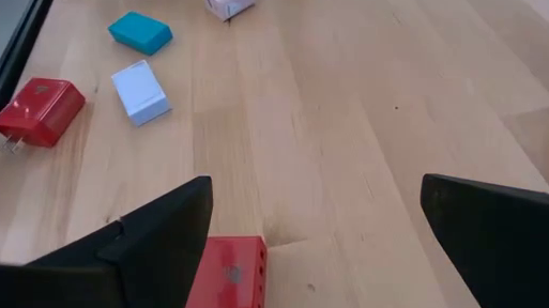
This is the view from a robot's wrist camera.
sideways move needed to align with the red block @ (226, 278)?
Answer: 45 millimeters to the left, roughly.
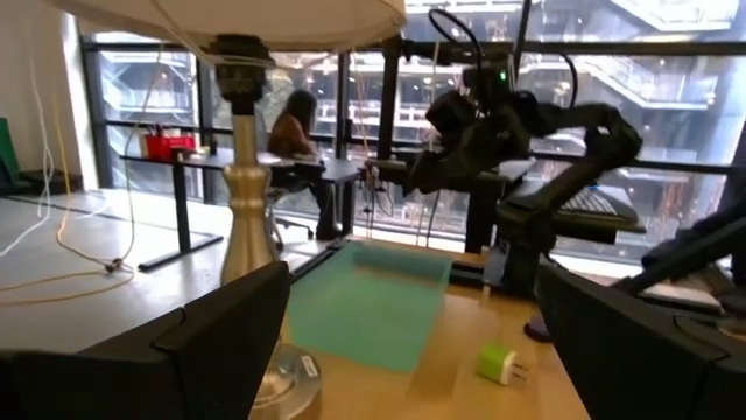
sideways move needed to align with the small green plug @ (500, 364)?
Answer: 134 millimeters to the right, roughly.
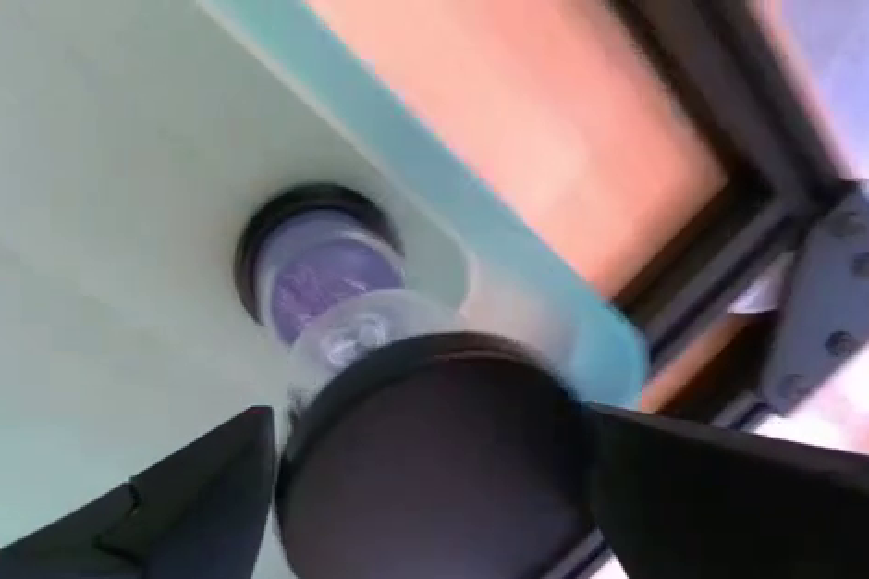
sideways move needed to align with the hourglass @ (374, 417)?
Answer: 10 millimeters to the left, roughly.
